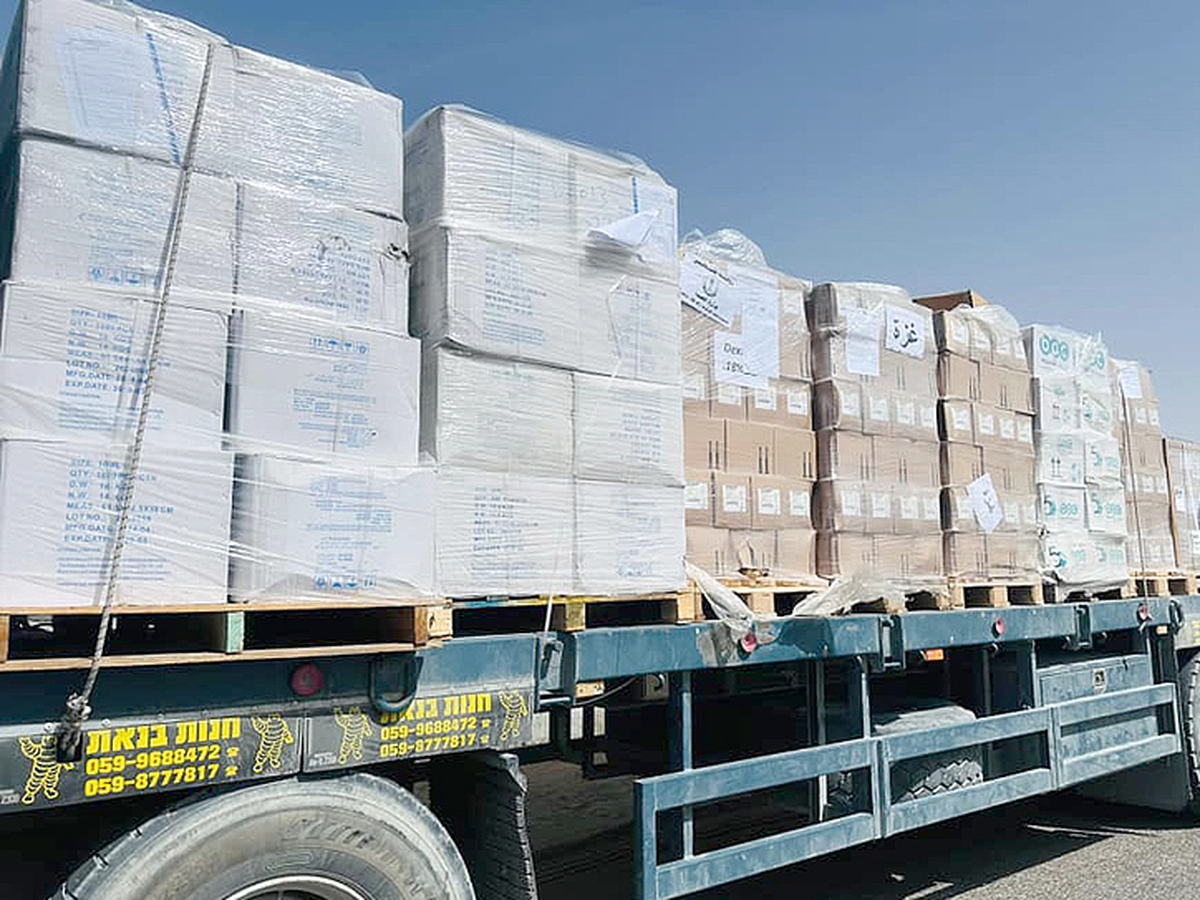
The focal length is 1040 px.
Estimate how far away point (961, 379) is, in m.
5.633
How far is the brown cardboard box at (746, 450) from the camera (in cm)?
461.7
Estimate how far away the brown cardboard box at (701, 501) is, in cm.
434.8
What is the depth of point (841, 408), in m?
4.965
